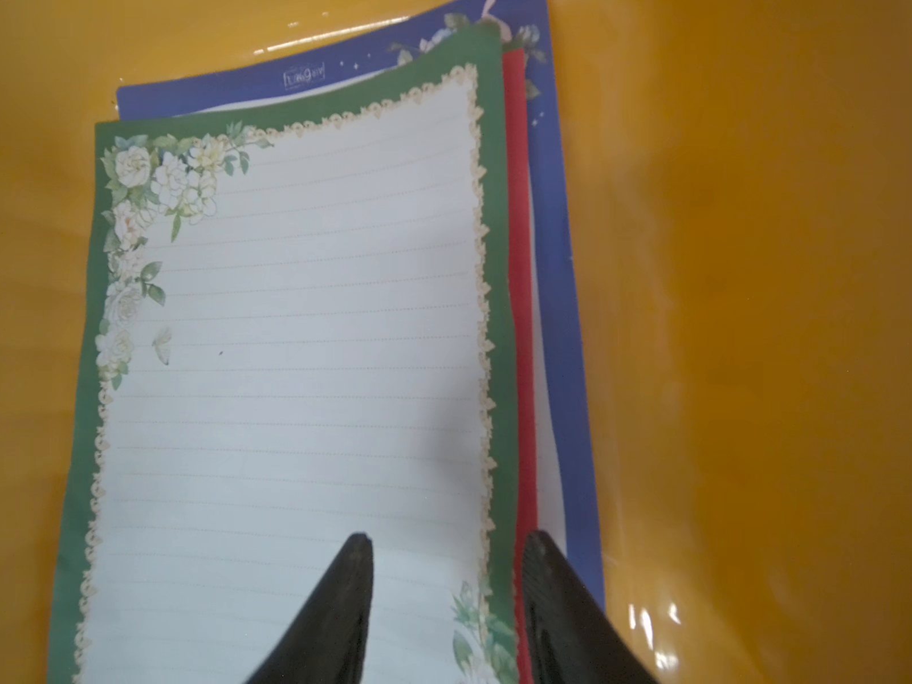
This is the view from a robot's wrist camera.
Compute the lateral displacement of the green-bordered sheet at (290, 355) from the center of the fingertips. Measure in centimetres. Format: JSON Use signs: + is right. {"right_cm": -5.3}
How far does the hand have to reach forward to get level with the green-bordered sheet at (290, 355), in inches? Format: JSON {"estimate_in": 2.1}
